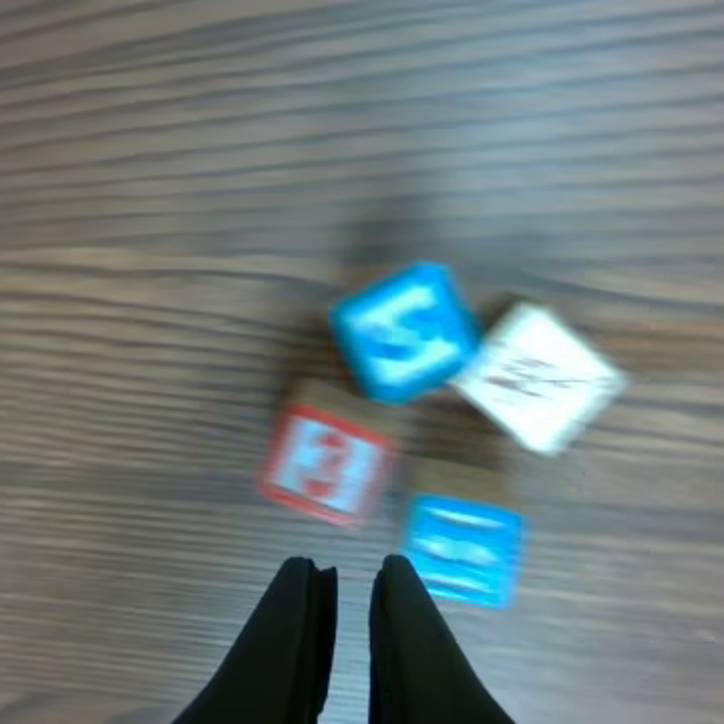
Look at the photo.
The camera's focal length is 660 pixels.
Determine whether the bright blue printed cube at (x=405, y=324) is narrower than 50 millimeters. Return a boolean.
Answer:
true
Please estimate how far the white cube at (x=539, y=381) lies from the bright blue printed cube at (x=405, y=324). [mm] Use a full sentence.
Answer:
A straight line from the white cube at (x=539, y=381) to the bright blue printed cube at (x=405, y=324) would be 38 millimeters long.
